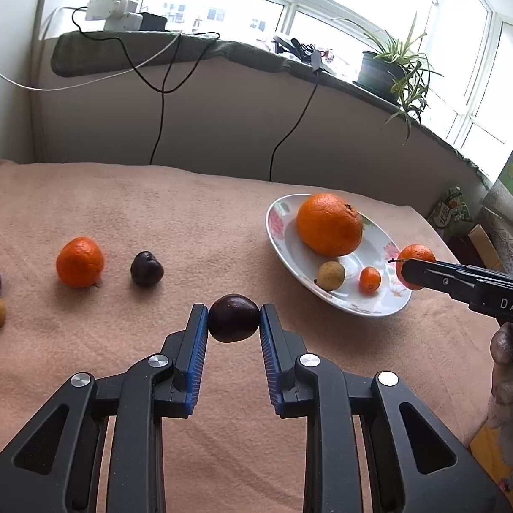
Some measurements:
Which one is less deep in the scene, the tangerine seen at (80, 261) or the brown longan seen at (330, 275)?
That would be the tangerine.
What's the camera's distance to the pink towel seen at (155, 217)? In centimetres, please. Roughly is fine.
I'd estimate 26 cm.
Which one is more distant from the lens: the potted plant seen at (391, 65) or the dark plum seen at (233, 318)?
The potted plant is the farther one.
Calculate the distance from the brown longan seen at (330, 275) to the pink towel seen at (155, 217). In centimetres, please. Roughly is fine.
Close to 18 cm.
